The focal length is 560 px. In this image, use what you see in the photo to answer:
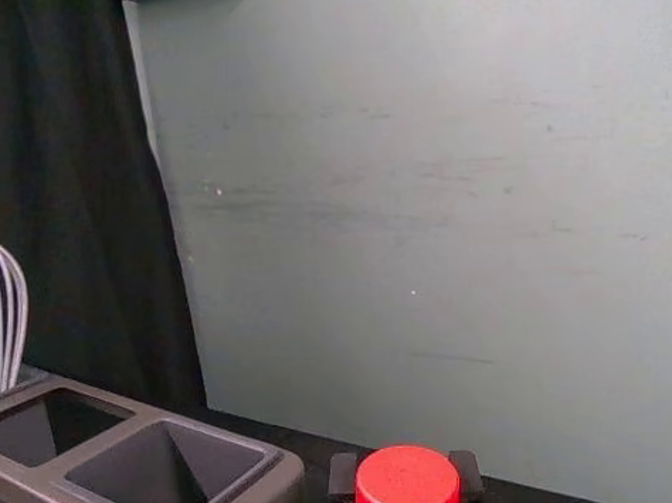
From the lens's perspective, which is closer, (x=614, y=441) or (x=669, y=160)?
(x=669, y=160)

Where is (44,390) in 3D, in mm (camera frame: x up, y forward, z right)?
(-66, 269, -138)

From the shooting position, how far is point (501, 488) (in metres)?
0.394

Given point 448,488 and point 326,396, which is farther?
point 326,396

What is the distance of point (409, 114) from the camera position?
682 mm

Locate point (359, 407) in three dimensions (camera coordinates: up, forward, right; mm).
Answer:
(-244, 865, 37)

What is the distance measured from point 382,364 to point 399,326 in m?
0.074

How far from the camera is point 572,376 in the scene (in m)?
0.668

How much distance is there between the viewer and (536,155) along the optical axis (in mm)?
617

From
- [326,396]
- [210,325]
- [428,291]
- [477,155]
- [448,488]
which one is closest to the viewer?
[448,488]

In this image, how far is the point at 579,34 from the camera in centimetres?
56.1

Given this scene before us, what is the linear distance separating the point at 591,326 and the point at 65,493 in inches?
23.51

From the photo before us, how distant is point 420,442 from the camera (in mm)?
822

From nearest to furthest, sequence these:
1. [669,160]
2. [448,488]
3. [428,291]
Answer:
[448,488] < [669,160] < [428,291]

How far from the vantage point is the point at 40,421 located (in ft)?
0.848

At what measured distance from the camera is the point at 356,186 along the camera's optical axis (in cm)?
75.0

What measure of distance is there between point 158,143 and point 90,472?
2.578 feet

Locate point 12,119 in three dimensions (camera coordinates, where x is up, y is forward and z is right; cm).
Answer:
(17.7, 77.4, -43.5)

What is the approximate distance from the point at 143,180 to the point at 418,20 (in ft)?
1.629

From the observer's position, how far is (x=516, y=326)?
68.7cm

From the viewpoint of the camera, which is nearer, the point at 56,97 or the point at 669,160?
the point at 669,160

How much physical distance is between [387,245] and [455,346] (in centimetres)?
16.4

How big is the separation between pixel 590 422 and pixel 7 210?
81.9 centimetres
